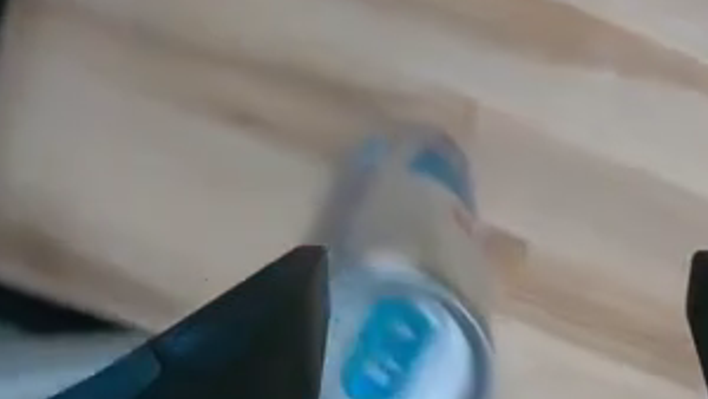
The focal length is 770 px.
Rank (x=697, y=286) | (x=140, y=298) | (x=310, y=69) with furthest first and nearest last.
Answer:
(x=140, y=298) > (x=310, y=69) > (x=697, y=286)

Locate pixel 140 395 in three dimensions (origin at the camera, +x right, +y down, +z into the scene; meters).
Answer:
(-0.017, 0.016, 0.067)

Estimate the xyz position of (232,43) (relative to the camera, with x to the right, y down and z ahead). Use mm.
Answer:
(-45, -59, 290)

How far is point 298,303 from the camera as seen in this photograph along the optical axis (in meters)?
0.09

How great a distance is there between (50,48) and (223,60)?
0.07 meters

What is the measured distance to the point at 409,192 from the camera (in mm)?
235

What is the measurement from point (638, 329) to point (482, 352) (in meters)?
0.16

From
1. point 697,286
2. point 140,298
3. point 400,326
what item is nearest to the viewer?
point 697,286

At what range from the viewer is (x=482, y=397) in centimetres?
18.0

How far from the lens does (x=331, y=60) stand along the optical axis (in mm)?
287

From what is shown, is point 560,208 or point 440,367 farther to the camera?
point 560,208

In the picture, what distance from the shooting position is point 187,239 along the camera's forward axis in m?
0.32

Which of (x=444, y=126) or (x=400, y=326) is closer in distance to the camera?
(x=400, y=326)

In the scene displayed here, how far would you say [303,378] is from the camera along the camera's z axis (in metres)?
0.09

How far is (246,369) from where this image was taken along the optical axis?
0.07 m

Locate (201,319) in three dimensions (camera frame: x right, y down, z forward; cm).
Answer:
(-1.5, 1.2, 8.2)

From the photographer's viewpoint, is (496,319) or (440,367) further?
(496,319)

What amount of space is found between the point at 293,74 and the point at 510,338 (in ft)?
0.46

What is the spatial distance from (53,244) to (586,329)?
0.22 meters

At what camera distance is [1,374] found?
0.956 feet

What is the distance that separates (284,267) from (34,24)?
9.43 inches

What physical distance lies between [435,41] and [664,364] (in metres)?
0.17

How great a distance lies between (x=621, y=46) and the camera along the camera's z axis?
0.890 feet
